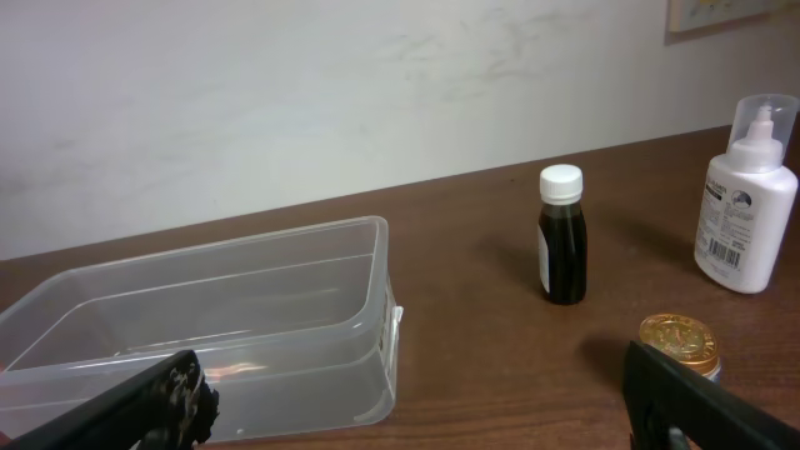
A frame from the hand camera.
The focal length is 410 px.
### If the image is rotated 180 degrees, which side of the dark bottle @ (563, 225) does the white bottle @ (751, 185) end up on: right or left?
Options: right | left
left

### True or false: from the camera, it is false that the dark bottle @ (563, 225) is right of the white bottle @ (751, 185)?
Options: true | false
true

